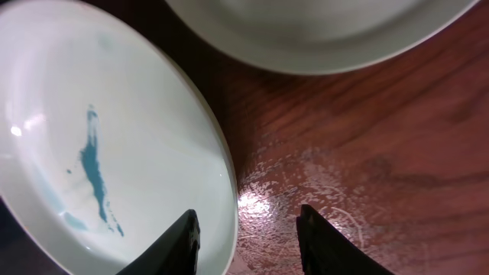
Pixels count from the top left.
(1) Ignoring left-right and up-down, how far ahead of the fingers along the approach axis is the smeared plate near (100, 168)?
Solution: around 6.6 centimeters
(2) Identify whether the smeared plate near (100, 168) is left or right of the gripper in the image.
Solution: left
